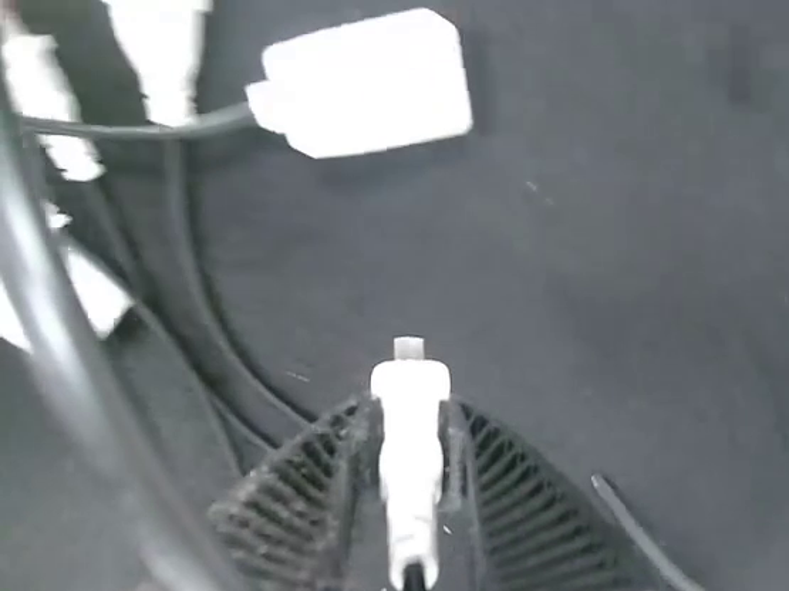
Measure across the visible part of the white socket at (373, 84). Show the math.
Actual span ≈ 6.4 cm
Opposite edges: (252, 109), (464, 66)
Span in the image = √((464 − 252)² + (109 − 66)²) = 216 px
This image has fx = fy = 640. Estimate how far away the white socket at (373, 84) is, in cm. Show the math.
Depth = focal length × actual span / span in the image = 640 × 6.4 / 216 = 19.0 cm
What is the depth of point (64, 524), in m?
0.234
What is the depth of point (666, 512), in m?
0.251
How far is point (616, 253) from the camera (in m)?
0.217
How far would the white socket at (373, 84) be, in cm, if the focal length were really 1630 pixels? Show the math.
Depth = focal length × actual span / span in the image = 1630 × 6.4 / 216 = 48.3 cm
